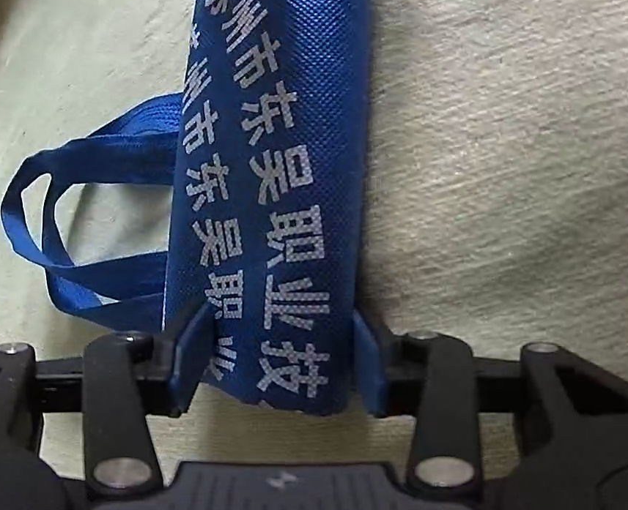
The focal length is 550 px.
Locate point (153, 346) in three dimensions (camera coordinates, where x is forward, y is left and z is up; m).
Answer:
(0.105, 0.032, -0.019)

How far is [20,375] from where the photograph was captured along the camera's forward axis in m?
0.082

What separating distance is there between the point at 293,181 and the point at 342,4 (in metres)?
0.049

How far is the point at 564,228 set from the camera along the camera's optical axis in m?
0.130

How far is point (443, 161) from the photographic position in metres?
0.152

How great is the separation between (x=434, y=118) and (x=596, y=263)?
6.4cm

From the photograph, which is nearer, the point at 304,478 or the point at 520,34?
the point at 304,478

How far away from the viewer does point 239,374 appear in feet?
0.470

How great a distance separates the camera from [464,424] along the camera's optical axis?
75mm

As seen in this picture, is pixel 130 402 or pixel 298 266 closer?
pixel 130 402

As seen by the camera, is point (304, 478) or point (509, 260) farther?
point (509, 260)

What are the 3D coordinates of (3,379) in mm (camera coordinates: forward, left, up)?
(80, 52, -23)

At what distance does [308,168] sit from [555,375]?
3.06 inches

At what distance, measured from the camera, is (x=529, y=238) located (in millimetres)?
136

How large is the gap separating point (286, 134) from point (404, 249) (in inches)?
1.96

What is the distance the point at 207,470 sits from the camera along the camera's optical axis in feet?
0.217

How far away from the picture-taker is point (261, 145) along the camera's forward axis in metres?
0.138

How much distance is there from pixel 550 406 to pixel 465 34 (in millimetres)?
116

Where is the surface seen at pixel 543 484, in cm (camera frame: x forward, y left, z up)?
(6.0, -2.9, -3.0)

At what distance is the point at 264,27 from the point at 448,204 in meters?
0.071

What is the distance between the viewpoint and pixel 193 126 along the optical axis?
148 millimetres
